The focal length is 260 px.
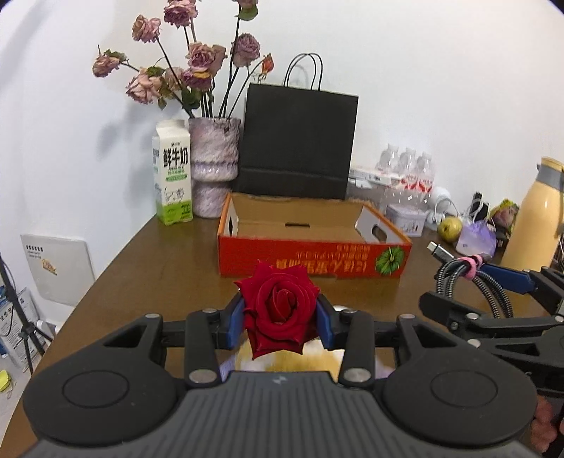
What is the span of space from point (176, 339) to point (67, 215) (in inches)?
37.42

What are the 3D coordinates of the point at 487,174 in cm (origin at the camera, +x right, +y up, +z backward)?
(76.0, 22.2, -73.0)

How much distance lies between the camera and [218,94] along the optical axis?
61.0cm

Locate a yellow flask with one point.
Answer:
[536,218]

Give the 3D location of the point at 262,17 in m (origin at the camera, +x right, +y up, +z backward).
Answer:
(-0.050, 0.579, -0.523)

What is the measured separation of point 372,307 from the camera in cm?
36.9

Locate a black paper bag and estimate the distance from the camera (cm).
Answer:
[300,141], 57.0 cm

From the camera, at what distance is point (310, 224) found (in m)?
0.633

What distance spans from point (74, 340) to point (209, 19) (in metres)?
0.768

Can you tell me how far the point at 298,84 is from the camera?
2.014 ft

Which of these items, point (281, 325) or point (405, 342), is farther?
point (281, 325)

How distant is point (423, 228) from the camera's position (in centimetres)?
71.4

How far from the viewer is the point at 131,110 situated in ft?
1.976

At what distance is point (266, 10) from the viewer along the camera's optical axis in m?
0.514

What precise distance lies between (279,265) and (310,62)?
0.541m

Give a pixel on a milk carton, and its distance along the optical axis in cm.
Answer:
(173, 173), 53.4 cm

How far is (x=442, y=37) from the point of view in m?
0.533

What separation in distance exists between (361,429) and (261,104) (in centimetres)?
59.9

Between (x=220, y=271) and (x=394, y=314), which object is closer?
(x=394, y=314)

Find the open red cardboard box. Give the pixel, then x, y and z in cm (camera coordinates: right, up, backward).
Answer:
(314,254), at (5.2, -3.0, -40.5)

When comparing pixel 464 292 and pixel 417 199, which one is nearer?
pixel 464 292
